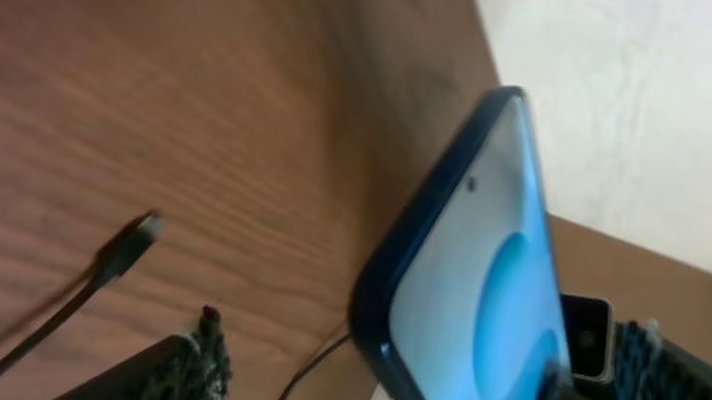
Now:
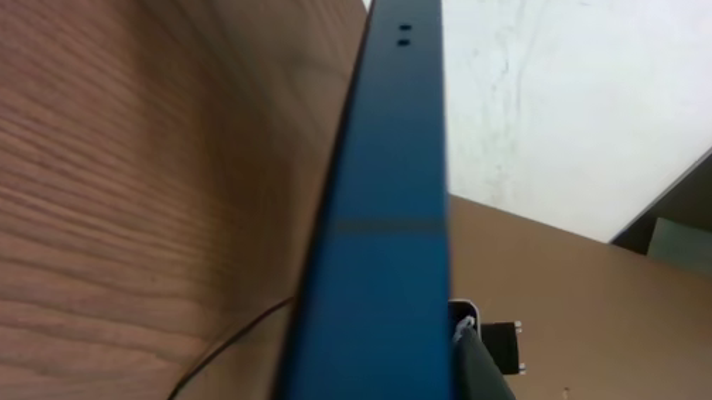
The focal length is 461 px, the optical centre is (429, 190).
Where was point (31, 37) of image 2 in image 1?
[219, 52]
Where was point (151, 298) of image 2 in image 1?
[282, 294]
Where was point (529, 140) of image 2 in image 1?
[639, 159]
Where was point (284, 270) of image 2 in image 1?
hidden
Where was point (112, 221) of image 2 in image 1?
[259, 219]
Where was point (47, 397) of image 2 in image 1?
hidden
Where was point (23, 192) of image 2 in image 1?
[198, 190]
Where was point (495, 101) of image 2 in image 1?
[607, 117]
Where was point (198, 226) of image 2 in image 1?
[324, 229]
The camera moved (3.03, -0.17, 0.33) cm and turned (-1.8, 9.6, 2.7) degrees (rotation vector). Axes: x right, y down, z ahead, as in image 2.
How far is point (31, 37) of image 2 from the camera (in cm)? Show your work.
Match in image 1: (219, 52)
Lens distortion: small
Without the rotation = (219, 52) rotated by (1.8, -9.6, -2.7) degrees = (106, 34)
Shift in x = 106 - 31 = 75 px
Pixels from centre = 106 - 429 = -323 px
Depth = (focal length · move right - pixels from centre · move ahead) / shift = (461 · 3.03 - (-323) · 0.33) / 75 = (1396.83 - (-106.59)) / 75 = 1503.42 / 75 = 20.0 cm
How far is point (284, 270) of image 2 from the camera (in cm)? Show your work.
Match in image 1: hidden, so can't triangulate
Depth by eye ≈ 46.3 cm
